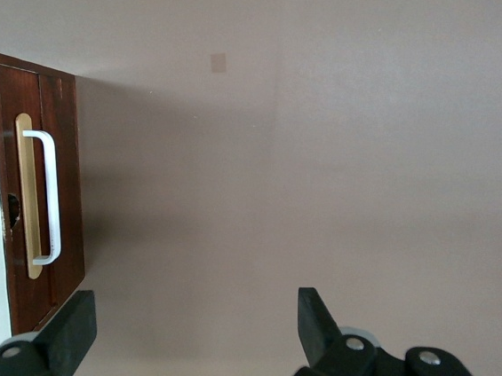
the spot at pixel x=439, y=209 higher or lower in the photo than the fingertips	higher
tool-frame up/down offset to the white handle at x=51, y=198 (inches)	down 1.1
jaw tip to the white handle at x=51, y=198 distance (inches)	12.8
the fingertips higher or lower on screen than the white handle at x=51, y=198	lower
